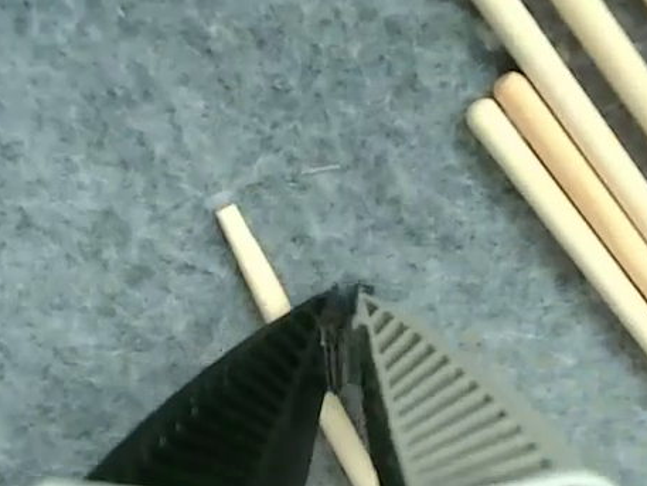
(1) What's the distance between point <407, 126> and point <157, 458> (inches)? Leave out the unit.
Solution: 2.5
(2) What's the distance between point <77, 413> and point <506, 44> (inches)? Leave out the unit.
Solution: 4.2
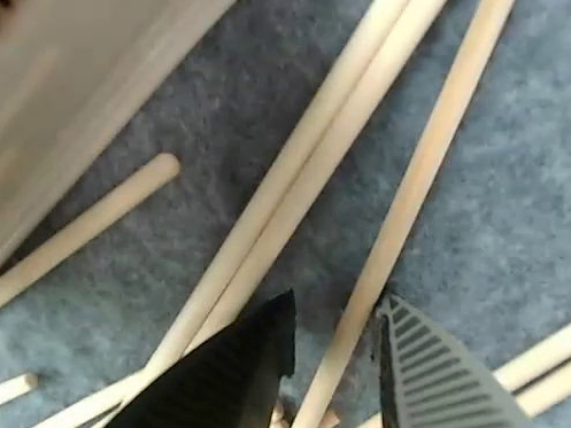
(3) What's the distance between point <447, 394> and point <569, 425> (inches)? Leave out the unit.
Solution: 2.2
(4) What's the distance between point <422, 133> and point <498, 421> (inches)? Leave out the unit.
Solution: 2.2
